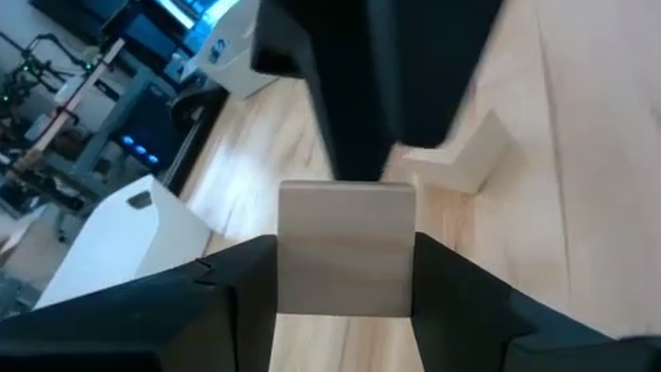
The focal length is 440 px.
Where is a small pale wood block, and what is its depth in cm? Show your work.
Position in the image: (345, 221)
Endpoints: (279, 247), (412, 250)
Apparent span = sqrt((412 - 279)^2 + (250 - 247)^2) = 133 px
True span ≈ 3.0 cm
Depth = focal length * true span / apparent span = 440 * 3.0 / 133 = 9.9 cm
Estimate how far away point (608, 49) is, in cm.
25.0
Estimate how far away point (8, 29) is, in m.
3.693
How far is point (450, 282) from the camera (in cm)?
7.8
